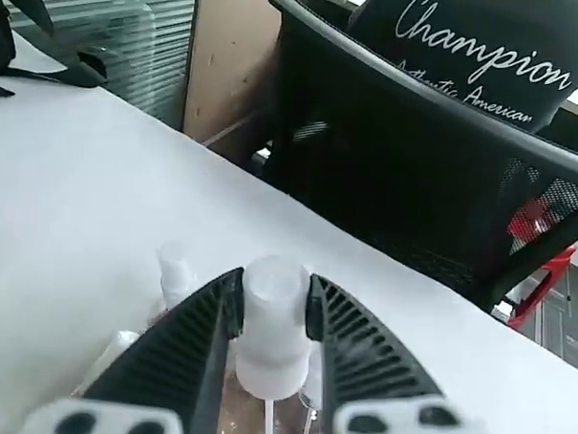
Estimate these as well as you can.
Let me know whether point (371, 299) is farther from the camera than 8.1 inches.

yes

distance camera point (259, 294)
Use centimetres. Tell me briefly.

The distance from the camera to point (259, 294) is 13 centimetres.

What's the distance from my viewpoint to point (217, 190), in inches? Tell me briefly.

From where the picture was taken, point (217, 190) is about 21 inches away.

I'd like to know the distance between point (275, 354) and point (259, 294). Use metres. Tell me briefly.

Point (275, 354) and point (259, 294) are 0.03 metres apart.

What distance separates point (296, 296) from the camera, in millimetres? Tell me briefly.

Point (296, 296) sits 132 millimetres from the camera.

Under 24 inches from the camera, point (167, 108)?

no

